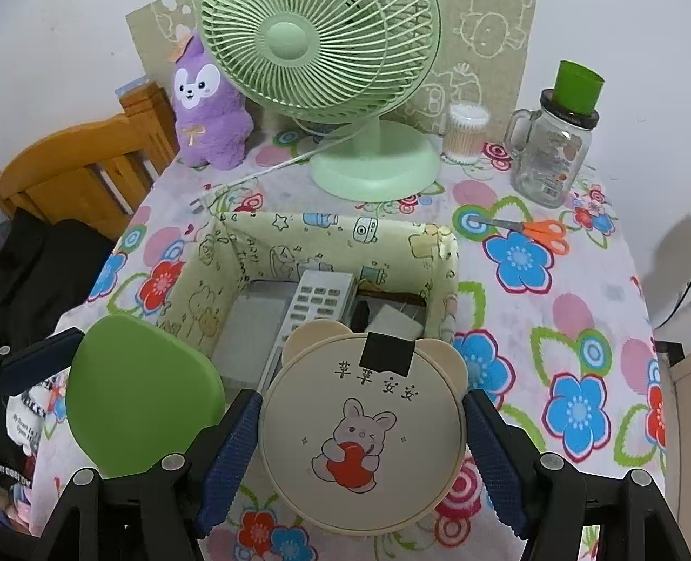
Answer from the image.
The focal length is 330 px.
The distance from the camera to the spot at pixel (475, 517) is 193 mm.
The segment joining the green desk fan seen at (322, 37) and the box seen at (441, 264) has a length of 189 mm.
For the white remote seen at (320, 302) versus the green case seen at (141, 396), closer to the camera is the green case.
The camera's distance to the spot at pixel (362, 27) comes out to 182 mm.
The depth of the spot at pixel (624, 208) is 464 mm.
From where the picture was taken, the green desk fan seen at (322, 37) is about 195 mm away.
